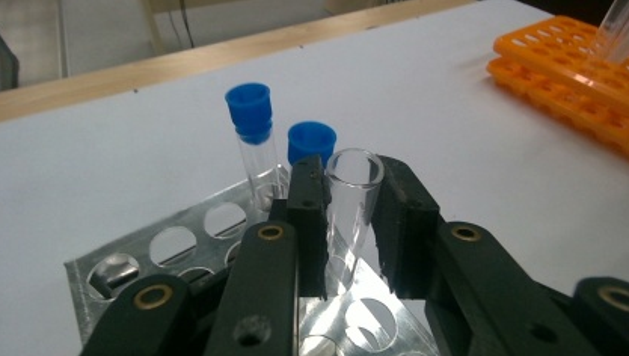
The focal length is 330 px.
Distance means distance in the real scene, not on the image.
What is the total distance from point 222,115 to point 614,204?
0.337 metres

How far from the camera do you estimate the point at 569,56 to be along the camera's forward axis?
1.027ft

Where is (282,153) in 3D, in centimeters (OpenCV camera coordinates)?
(-2.7, -2.1, 28.2)

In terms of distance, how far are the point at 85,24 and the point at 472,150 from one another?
8.173ft

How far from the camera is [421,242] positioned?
8.0cm

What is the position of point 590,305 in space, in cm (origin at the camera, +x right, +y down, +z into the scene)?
(4.9, 2.3, 5.8)

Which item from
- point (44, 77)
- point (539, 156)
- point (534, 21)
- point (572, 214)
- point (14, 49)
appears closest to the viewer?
point (572, 214)

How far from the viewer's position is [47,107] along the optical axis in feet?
1.145

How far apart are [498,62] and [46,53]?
2.222 m

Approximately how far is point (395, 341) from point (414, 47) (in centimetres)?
36.4

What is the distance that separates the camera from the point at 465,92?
0.353 m

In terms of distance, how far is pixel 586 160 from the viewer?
0.937ft

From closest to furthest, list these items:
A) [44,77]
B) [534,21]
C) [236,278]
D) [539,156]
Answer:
[236,278] → [539,156] → [534,21] → [44,77]

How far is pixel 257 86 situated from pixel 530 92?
0.319 metres

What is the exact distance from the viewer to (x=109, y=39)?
6.143 feet

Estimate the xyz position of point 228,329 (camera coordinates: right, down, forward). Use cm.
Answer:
(-1.3, 2.3, 5.0)

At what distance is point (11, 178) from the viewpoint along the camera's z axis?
0.829 feet

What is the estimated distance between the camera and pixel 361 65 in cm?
38.7

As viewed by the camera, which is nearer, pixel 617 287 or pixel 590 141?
pixel 617 287

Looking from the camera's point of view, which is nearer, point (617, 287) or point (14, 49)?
point (617, 287)

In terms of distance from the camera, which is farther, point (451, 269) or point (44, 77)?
point (44, 77)

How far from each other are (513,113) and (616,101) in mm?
76

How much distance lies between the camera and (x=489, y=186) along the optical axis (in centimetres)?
26.3
